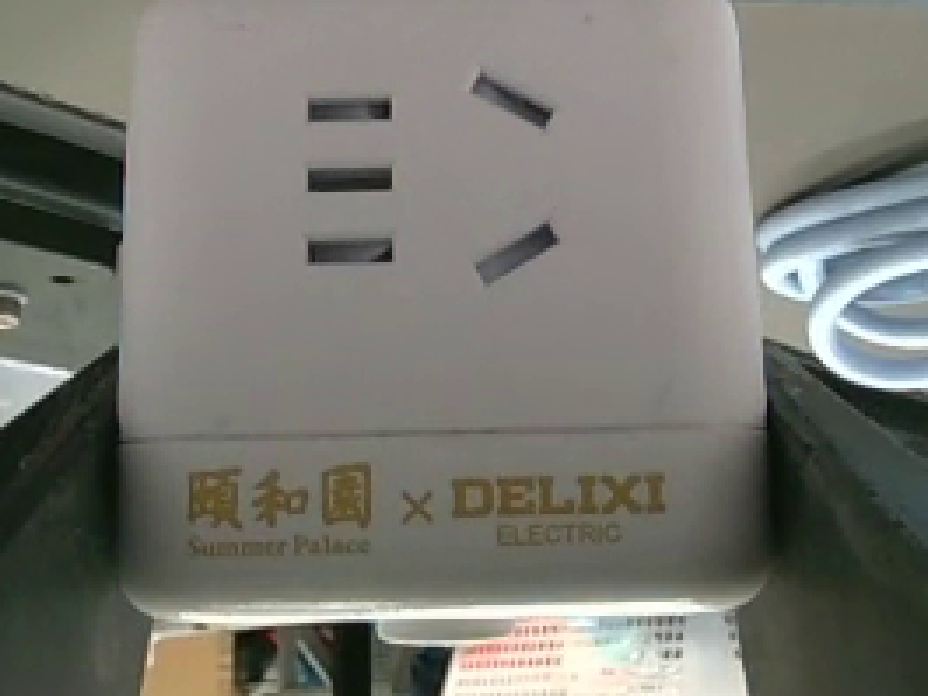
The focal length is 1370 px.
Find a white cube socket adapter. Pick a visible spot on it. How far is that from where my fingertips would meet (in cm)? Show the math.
Where the fingertips would meet: pixel (443, 371), depth ≈ 14.9 cm
White cube socket adapter: pixel (442, 375), depth ≈ 11.6 cm
Forward = object depth - fingertip depth = 11.6 - 14.9 = -3.3 cm
Right of the fingertips ≈ 0.0 cm
Down from the fingertips ≈ -0.4 cm
Total distance = √(forward² + right² + down²) = √((-3.3)² + 0.0² + (-0.4)²) = 3.3 cm
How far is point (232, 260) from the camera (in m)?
0.119
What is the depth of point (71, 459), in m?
0.109
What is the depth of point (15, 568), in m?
0.095
